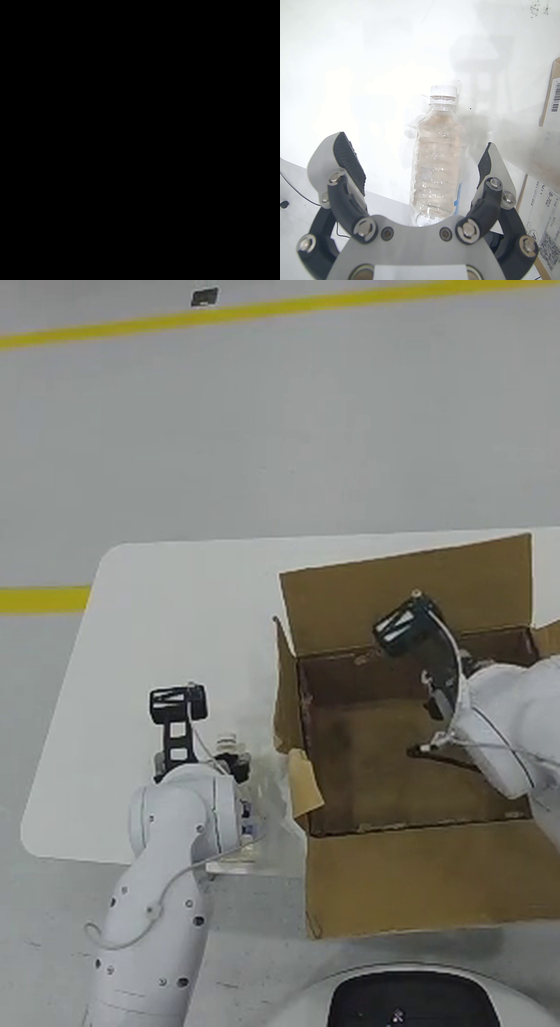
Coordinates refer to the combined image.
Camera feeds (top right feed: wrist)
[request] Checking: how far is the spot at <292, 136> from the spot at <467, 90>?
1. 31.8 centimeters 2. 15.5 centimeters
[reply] 1
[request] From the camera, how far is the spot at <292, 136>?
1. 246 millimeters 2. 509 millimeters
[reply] 1
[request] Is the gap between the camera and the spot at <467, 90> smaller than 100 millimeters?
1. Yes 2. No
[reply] 2
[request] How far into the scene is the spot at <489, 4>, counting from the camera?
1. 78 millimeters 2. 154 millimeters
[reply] 2
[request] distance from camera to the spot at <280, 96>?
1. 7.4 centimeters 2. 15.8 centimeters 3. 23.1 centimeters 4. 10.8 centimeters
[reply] 3
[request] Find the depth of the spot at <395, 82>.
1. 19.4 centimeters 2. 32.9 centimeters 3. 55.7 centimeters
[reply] 1
